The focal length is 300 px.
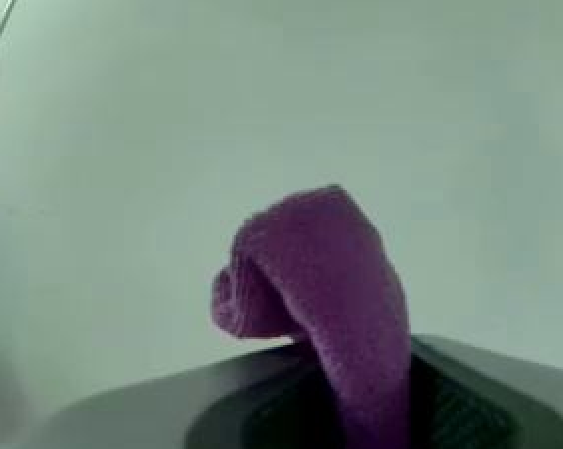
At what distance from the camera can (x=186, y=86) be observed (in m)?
0.539

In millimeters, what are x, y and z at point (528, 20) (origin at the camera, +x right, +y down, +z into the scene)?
(473, -418, 387)

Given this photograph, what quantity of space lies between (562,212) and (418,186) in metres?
0.269

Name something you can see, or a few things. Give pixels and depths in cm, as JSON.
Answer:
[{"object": "cloth", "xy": [338, 356], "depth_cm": 8.7}]

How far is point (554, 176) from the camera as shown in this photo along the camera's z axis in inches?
14.64

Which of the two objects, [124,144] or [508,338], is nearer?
[508,338]

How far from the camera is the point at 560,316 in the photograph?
0.360 metres

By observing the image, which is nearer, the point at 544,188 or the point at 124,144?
the point at 544,188

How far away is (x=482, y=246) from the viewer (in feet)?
1.323

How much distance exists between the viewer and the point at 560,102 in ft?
1.212

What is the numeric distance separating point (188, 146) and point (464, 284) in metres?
0.511

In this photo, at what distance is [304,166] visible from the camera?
1.568 feet

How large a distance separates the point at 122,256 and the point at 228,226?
0.212 metres

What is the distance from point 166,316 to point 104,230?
0.194 m

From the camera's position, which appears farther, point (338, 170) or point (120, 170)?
point (120, 170)

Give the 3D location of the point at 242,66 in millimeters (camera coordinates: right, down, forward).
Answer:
(-82, -279, 515)

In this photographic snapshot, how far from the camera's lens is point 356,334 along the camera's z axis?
0.086 m

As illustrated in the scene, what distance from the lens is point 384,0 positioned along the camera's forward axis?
460 mm
